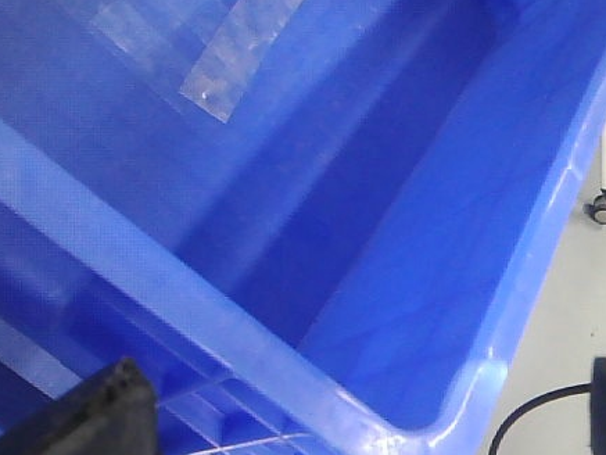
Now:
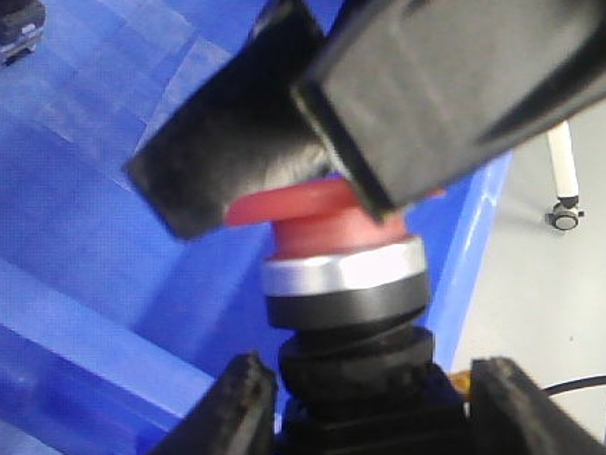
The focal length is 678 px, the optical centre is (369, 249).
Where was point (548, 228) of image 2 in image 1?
[586, 219]
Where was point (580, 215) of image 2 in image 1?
out of view
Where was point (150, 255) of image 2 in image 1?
[193, 184]
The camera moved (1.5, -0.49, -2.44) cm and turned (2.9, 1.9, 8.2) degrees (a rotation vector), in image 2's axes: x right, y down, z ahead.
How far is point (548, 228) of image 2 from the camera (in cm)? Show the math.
Match in image 1: (586, 219)
Lens distortion: small
Without the rotation = (586, 219) rotated by (-2.9, -1.9, -8.2) degrees = (557, 225)
Disparity in x = 557 - 548 = 9 px, too small to triangulate
Depth by eye: about 171.0 cm
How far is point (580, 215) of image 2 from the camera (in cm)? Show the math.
Match in image 1: out of view, so can't triangulate
Depth by eye: about 174.8 cm
